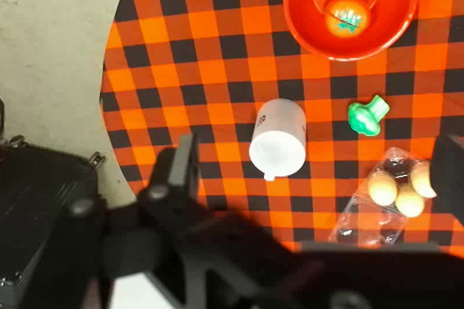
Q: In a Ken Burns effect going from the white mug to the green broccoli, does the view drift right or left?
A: Right
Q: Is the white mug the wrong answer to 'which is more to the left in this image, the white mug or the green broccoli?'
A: No
